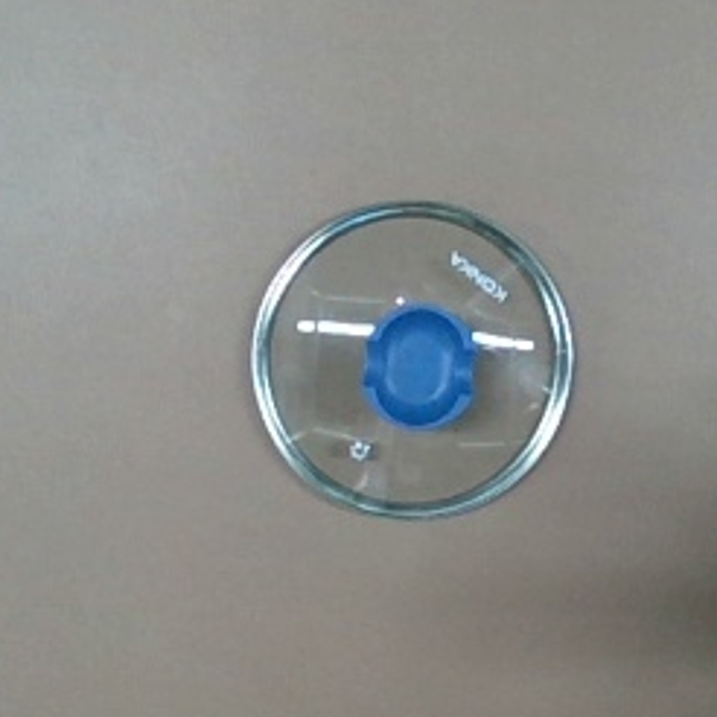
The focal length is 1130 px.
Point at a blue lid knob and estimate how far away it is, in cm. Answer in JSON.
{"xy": [421, 354], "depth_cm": 56.5}
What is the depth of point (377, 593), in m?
0.637
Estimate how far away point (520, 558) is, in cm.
63.8
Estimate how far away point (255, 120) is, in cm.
59.6
